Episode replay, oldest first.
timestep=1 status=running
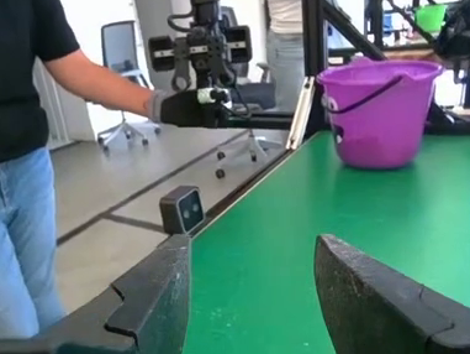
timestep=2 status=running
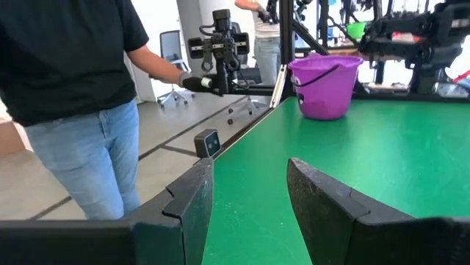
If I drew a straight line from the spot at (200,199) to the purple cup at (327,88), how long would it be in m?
0.504
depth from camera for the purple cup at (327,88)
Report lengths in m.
0.520
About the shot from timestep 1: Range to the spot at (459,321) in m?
0.062
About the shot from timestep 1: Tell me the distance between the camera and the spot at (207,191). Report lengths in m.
2.836
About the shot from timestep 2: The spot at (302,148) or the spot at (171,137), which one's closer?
spot at (302,148)
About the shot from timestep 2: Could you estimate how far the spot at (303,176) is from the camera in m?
0.086
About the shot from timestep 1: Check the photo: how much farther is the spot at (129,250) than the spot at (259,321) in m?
1.871
